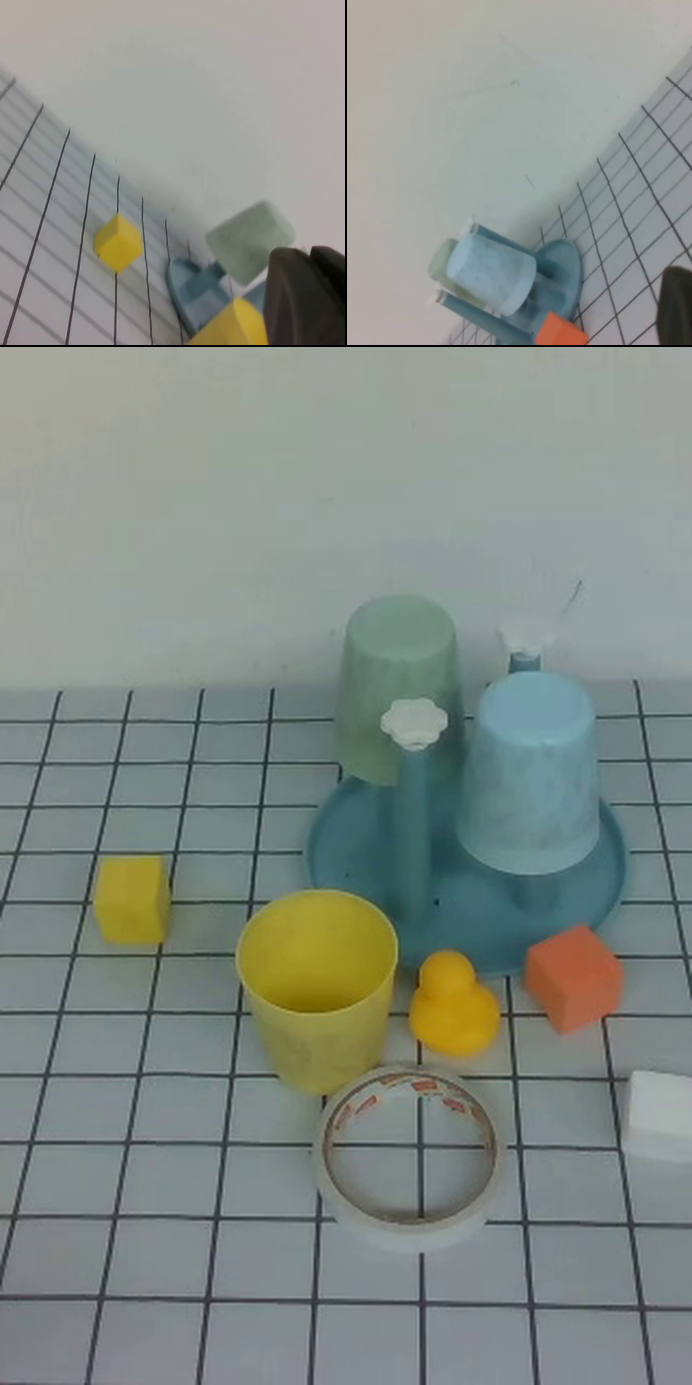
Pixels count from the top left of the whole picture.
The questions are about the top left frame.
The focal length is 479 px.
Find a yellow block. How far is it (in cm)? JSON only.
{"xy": [118, 242], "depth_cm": 46.4}
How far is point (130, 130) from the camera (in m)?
0.662
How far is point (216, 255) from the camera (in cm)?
56.4
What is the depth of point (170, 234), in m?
0.685
